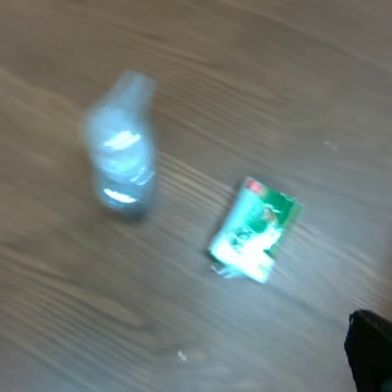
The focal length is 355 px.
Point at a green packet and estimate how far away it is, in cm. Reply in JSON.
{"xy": [256, 228], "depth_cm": 34.0}
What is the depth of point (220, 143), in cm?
38.6
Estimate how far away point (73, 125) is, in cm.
39.0
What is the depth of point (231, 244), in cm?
33.8
